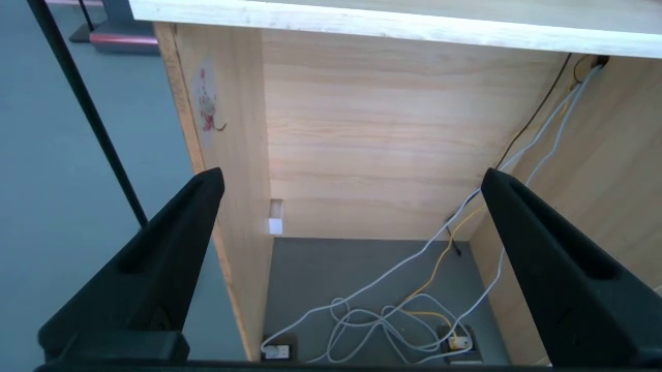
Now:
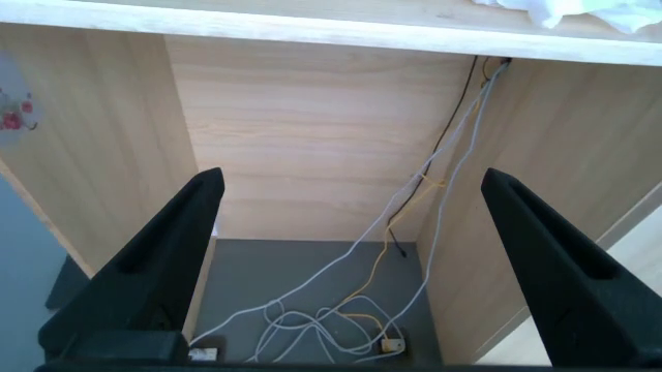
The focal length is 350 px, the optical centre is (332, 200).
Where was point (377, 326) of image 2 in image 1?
[443, 323]
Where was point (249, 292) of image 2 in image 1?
[314, 291]
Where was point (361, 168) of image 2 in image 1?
[430, 168]
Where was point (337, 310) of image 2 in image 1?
[401, 308]
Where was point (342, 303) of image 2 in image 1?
[406, 301]
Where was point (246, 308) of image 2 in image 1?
[313, 307]
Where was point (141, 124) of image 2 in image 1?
[253, 124]
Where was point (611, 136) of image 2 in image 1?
out of view
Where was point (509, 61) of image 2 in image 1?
[604, 63]
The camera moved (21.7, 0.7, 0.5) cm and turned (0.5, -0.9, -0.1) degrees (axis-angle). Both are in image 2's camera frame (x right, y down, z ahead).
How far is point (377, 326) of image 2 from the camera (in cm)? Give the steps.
In image 1: (443, 323)
Lens distortion: small
With the camera's turn undone = (443, 323) rotated by (-0.5, 0.9, 0.1) degrees = (449, 327)
Disparity in x = 449 - 377 = 72 px
Pixels from centre = 449 - 332 = 117 px
Depth = (focal length * move right - pixels from centre * move ahead) / disparity = (350 * 21.7 - 117 * 0.5) / 72 = (7595 - 58.5) / 72 = 7536.5 / 72 = 104.7 cm
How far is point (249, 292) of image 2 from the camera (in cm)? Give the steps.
In image 1: (314, 291)
Lens distortion: small
With the camera's turn undone = (314, 291) rotated by (-0.5, 0.9, 0.1) degrees = (319, 294)
Disparity in x = 319 - 249 = 70 px
Pixels from centre = 319 - 332 = -13 px
Depth = (focal length * move right - pixels from centre * move ahead) / disparity = (350 * 21.7 - (-13) * 0.5) / 70 = (7595 - (-6.5)) / 70 = 7601.5 / 70 = 108.6 cm
